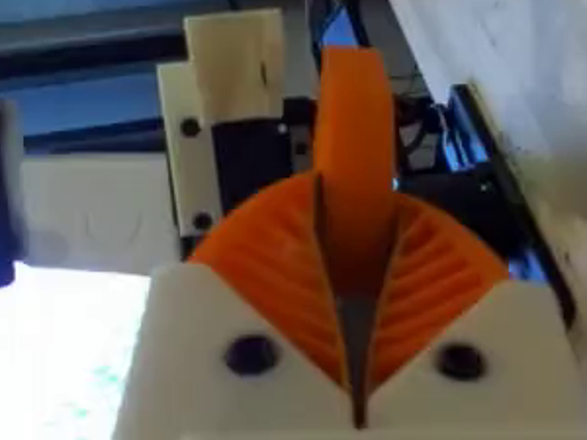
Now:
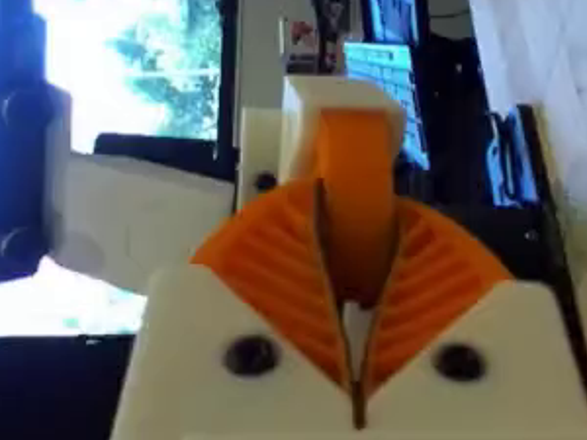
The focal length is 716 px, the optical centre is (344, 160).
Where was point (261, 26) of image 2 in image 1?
hidden
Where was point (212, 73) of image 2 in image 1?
hidden
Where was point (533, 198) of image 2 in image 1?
[484, 158]
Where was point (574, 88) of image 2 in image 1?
[489, 44]
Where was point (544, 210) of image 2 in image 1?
[495, 162]
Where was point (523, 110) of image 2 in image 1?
[459, 89]
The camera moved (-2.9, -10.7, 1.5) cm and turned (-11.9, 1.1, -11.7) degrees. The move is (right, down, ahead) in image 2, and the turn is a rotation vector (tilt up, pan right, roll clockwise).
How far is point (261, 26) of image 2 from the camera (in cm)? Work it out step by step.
Match in image 1: hidden, so can't triangulate
Estimated depth: about 279.2 cm
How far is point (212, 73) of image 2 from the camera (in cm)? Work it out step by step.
Match in image 1: hidden, so can't triangulate
Estimated depth: about 285.3 cm
